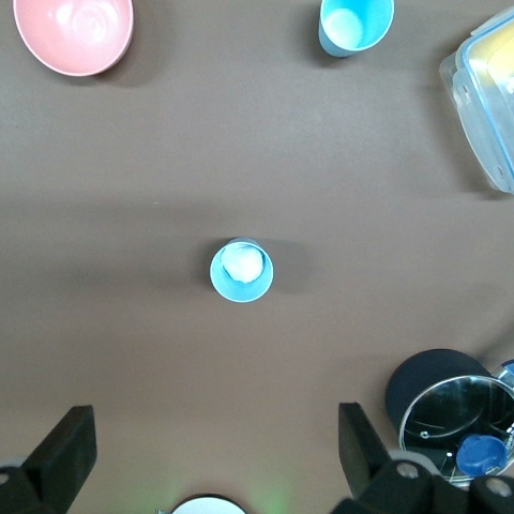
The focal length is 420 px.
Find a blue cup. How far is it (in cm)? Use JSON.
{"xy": [353, 26], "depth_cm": 50.6}
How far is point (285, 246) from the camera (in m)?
0.58
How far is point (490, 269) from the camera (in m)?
0.58
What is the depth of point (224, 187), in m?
0.56
